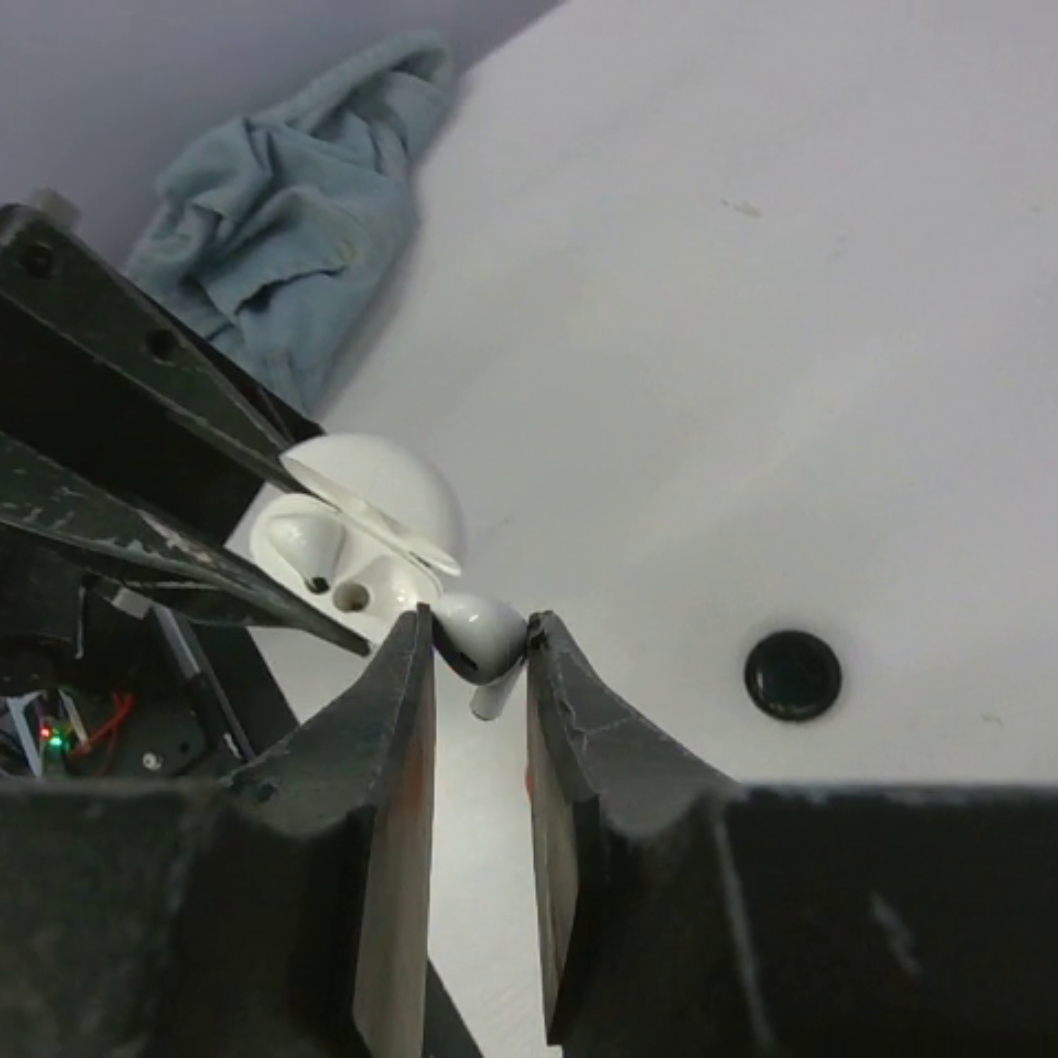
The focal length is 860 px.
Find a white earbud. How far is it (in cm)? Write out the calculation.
Position in the image: (307, 541)
Edges: (272, 539), (338, 559)
Span in pixels = √((338 - 272)² + (559 - 539)²) = 69 px
Physical span ≈ 1.5 cm
Distance from the camera = focal length × physical span / span in pixels = 860 × 1.5 / 69 = 18.7 cm
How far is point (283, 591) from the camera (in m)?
0.204
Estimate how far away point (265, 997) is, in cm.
4.3
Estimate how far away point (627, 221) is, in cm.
59.4
